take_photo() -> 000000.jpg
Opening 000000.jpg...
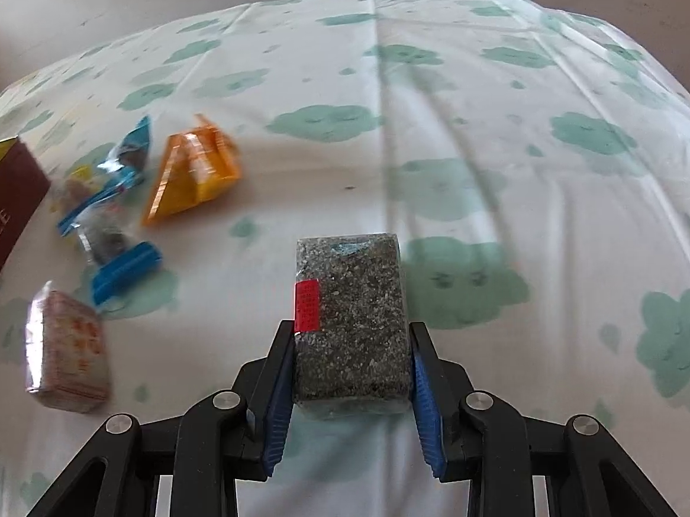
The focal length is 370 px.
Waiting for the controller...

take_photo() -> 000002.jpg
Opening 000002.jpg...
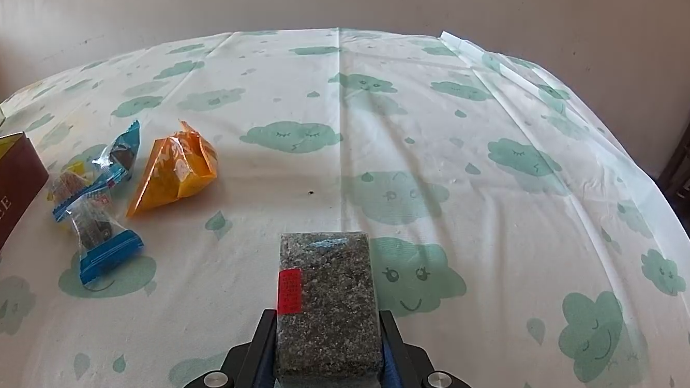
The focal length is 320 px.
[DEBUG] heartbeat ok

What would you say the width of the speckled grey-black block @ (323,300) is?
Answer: 3 centimetres.
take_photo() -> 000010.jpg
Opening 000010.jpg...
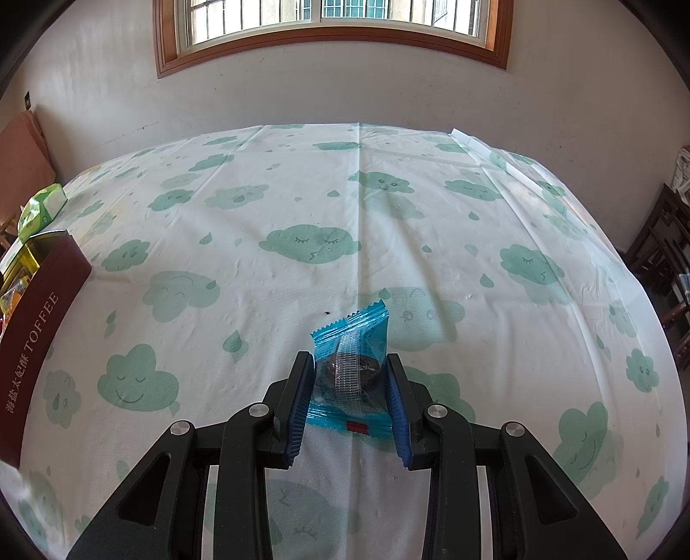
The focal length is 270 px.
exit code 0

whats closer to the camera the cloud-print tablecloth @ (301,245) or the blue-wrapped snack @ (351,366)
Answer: The blue-wrapped snack.
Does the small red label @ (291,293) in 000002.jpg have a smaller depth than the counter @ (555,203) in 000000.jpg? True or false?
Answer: True.
